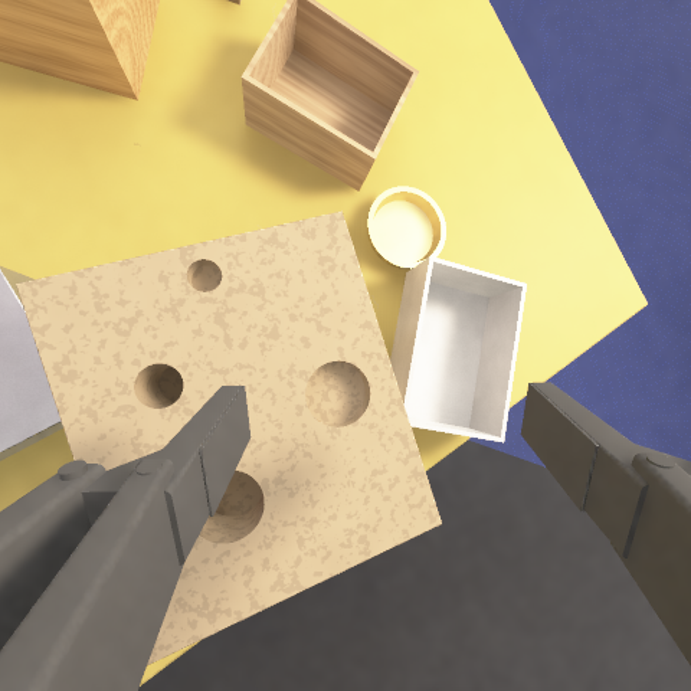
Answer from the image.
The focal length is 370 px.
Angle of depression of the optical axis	78 deg
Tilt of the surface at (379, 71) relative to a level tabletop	90 deg
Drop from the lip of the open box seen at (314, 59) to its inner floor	38 millimetres
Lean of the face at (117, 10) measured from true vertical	0 deg
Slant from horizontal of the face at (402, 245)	0 deg
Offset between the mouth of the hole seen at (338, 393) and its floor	9 millimetres
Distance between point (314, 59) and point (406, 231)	130 millimetres
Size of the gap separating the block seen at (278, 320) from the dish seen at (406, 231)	35 millimetres
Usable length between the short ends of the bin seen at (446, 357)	96 millimetres
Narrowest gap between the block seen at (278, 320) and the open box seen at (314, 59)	57 millimetres
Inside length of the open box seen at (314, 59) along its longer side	78 millimetres
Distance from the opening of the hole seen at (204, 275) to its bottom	9 millimetres
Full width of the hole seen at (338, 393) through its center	29 millimetres
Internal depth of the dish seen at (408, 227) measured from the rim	9 millimetres
